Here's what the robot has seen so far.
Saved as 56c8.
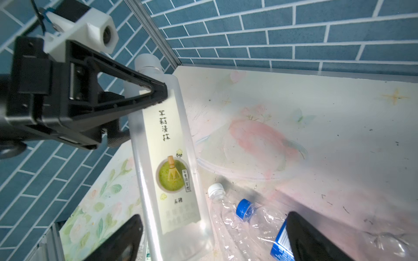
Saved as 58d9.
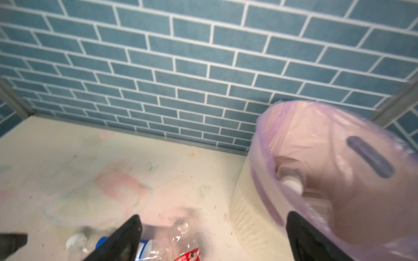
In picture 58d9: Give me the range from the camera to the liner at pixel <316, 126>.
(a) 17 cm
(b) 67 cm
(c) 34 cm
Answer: c
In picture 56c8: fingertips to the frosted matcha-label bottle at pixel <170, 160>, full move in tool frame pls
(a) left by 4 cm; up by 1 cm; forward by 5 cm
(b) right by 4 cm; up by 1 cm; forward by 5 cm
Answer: a
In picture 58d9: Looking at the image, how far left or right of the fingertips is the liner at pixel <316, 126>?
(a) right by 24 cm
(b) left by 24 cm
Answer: a
